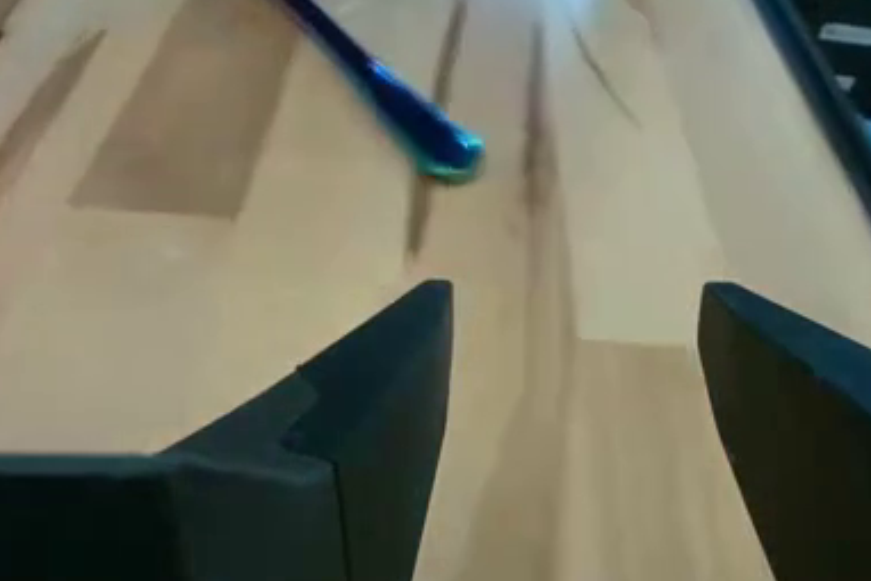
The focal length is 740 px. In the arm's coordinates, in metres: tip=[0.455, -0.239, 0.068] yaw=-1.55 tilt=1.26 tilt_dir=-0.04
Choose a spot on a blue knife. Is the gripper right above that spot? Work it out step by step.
Blue knife: pixel (443, 146)
Where the gripper would land: (495, 519)
Offset right in the picture ≈ -0.018 m
Offset up in the picture ≈ 0.106 m
Picture right, in the arm's axes = (cos(yaw), sin(yaw)) = (cos(-1.55), sin(-1.55)) = (0.021, -1.000)
Picture up, in the arm's axes = (-sin(yaw), cos(yaw)) = (1.000, 0.021)
Move = offset right × picture right + offset up × picture up = -0.018 × (0.021, -1.000) + 0.106 × (1.000, 0.021) = (0.106, 0.020) m
New position = tip + move = (0.455, -0.239) + (0.106, 0.020) = (0.561, -0.219) m
Distance to move = √(0.106² + 0.020²) = 0.108 m
Lined up (within 0.02 m)? 0.108 ≥ 0.02, so no
